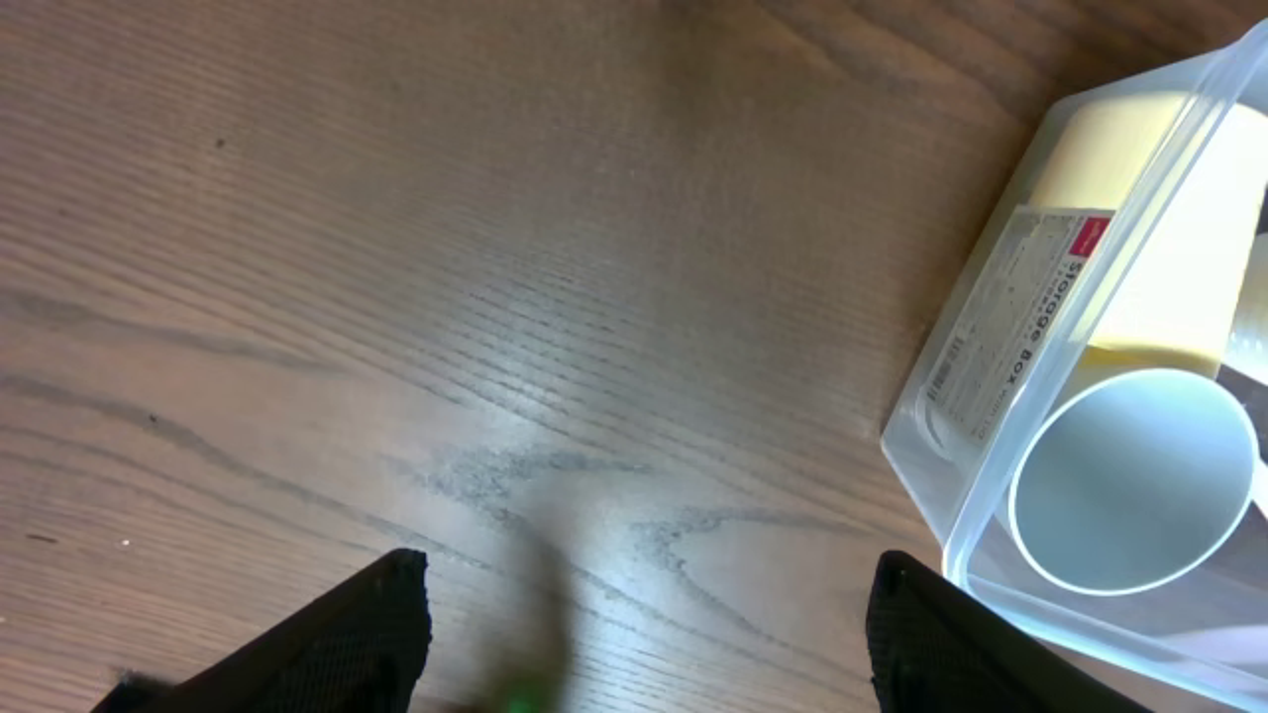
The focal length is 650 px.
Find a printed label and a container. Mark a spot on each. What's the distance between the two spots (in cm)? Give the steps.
Printed label: at (1051, 238), depth ~ 20.9 cm
Container: at (953, 464), depth ~ 21.6 cm
Difference across the image ~ 8.0 cm
Depth difference = 21.6 - 20.9 = 0.7 cm
Straight-line distance = sqrt(difference across the image**2 + depth difference**2) = sqrt(8.0**2 + 0.7**2) = 8.0 cm
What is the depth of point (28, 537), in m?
0.305
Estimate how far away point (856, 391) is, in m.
0.282
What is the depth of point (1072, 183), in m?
0.210
